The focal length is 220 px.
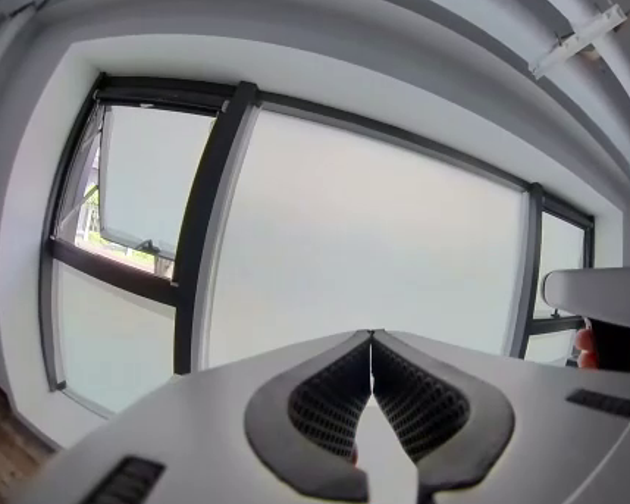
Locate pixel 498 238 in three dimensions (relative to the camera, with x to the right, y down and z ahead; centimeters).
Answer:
(98.2, -4.6, 93.8)

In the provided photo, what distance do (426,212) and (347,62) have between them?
703mm

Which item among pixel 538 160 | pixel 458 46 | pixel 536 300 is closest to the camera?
pixel 458 46

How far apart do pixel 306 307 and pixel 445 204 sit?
0.791 metres

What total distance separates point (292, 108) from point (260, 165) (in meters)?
0.273

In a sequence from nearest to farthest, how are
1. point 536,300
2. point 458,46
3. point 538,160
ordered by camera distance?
point 458,46
point 538,160
point 536,300

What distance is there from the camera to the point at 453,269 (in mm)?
931

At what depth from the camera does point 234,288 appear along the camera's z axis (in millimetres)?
891

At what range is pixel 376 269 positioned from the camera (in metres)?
0.914

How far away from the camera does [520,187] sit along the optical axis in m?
0.872

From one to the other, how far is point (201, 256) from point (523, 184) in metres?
1.620

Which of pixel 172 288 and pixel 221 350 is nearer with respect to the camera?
pixel 172 288

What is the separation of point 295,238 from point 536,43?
3.769 ft

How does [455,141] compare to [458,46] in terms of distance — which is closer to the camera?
[458,46]

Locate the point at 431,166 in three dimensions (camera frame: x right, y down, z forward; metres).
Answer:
(0.542, -0.404, 0.902)

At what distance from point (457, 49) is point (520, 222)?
40.27 inches

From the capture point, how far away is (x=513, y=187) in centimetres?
90.0

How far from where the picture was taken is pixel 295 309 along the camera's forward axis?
0.907 metres

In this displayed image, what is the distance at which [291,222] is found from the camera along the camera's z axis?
88.9 centimetres

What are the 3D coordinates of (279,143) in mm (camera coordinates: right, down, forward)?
(-161, -445, 870)

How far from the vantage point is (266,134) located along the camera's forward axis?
2.840ft

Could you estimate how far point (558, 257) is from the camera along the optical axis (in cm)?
91.7
